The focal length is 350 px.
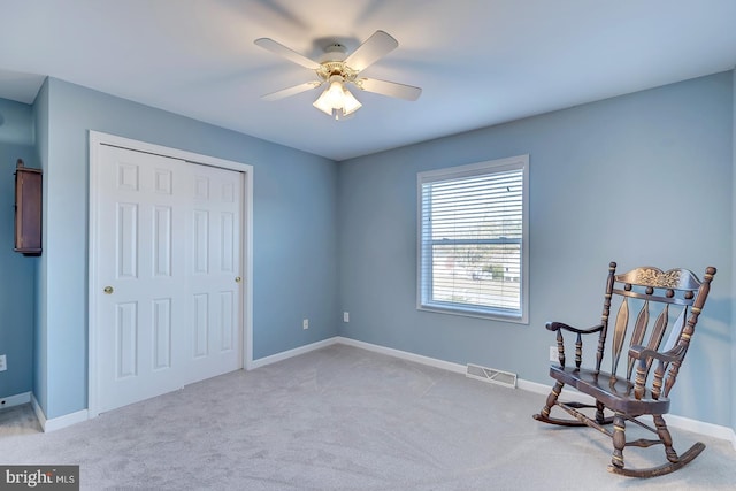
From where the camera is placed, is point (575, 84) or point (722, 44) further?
point (575, 84)

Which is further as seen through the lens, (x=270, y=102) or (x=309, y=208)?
(x=309, y=208)

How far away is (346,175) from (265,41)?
9.70 feet

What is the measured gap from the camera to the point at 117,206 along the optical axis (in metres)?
2.72

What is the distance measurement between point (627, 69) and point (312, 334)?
12.4ft

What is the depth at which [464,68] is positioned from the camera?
2.26 metres

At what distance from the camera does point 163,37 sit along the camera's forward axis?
6.34ft

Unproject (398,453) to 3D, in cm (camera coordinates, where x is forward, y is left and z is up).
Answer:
(213, -18, -126)

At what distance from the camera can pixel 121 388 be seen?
2727 mm

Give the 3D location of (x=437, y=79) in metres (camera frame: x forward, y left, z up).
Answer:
(2.41, -0.48, 1.13)

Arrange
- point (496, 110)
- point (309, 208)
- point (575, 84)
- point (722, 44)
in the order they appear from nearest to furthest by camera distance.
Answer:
point (722, 44)
point (575, 84)
point (496, 110)
point (309, 208)

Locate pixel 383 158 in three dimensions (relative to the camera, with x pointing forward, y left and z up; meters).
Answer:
(4.17, -0.18, 1.03)

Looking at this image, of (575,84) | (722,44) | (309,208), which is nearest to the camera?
(722,44)

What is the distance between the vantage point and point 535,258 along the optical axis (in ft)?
10.1

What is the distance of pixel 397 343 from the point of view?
13.2ft

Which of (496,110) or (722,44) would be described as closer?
(722,44)

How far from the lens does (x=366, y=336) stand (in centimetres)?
431

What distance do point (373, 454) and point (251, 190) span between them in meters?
2.65

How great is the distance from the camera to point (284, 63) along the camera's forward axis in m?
2.22

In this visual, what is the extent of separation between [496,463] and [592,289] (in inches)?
62.2

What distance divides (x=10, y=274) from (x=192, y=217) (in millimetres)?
1348

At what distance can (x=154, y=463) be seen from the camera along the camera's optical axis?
2.01m

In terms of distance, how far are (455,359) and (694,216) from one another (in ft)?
7.22
